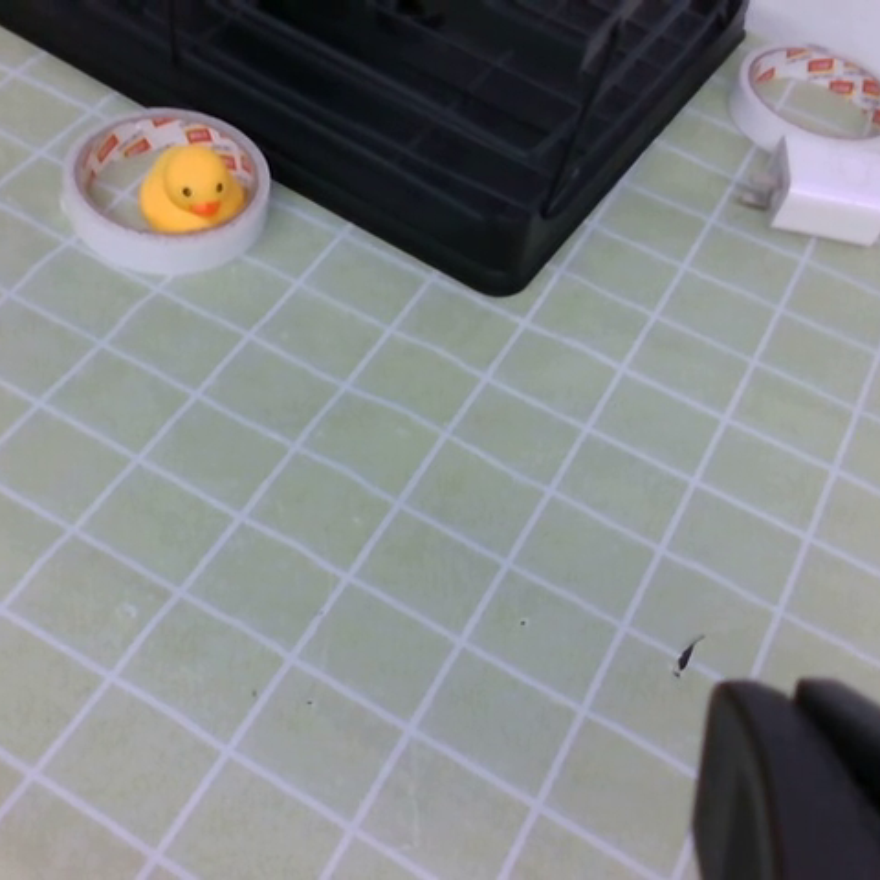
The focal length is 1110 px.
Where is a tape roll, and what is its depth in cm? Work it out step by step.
Pixel: (123, 246)
Opposite edges: (63, 191), (268, 191)
Size in pixels = 268 - 63 = 205 px
True size ≈ 9.2 cm
Distance from the camera = focal length · true size / size in pixels = 1110 · 9.2 / 205 = 49.8 cm
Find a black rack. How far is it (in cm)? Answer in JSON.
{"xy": [462, 127], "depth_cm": 52.0}
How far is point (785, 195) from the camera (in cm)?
55.6
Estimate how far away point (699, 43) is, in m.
0.61
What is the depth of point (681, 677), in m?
0.41
